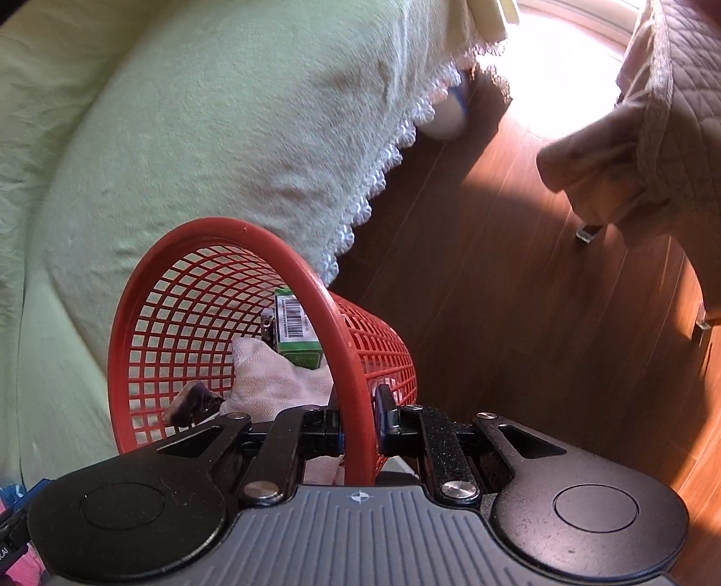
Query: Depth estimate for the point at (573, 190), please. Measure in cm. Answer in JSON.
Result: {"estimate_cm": 32.9}
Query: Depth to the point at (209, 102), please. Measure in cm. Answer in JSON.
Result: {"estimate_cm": 29.3}
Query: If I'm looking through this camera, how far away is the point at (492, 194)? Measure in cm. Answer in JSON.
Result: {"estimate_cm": 59.0}
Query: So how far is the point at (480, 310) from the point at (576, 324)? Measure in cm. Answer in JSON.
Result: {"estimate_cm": 18.8}
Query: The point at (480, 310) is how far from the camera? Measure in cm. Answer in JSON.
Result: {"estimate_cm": 58.6}
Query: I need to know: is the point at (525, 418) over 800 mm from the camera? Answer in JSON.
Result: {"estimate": false}
